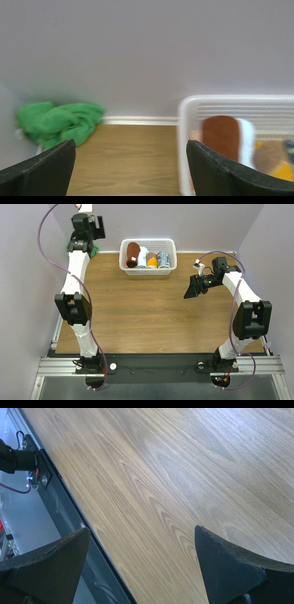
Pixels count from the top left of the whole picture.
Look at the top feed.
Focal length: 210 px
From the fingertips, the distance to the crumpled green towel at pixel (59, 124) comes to thirty-five centimetres.
